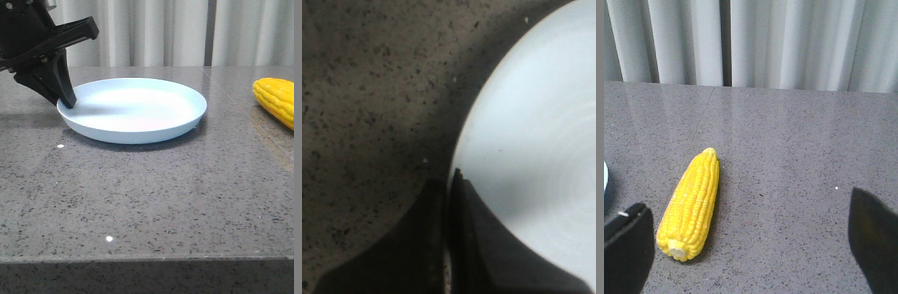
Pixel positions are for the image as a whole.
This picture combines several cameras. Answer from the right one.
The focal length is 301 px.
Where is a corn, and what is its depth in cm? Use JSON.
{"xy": [692, 203], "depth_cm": 32.9}
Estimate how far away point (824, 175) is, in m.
0.444
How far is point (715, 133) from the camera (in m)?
0.537
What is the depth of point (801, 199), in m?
0.402
